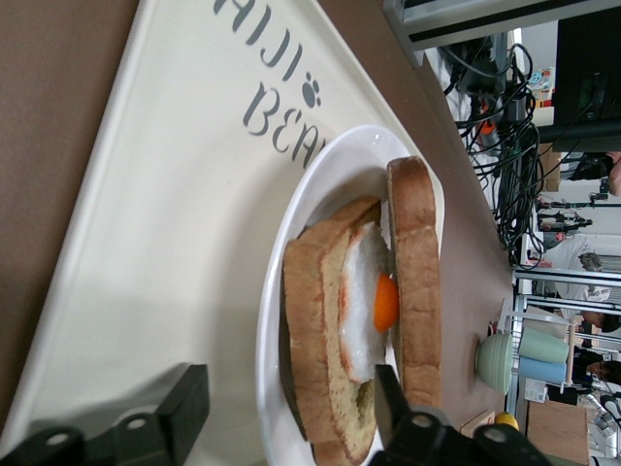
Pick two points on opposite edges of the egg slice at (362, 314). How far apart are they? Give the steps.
True span ≈ 8.6 cm
Opposite edges: (357, 382), (370, 222)
Span in the image = √((370 − 357)² + (382 − 222)²) = 161 px
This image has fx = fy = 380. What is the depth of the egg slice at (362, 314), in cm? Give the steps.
Distance from the camera = focal length × true span ÷ span in the image = 380 × 8.6 ÷ 161 = 20.3 cm
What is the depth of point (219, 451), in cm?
17.0
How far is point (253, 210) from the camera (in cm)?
18.3
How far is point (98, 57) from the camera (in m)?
0.120
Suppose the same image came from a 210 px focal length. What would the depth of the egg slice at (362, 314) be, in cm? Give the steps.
Distance from the camera = focal length × true span ÷ span in the image = 210 × 8.6 ÷ 161 = 11.2 cm
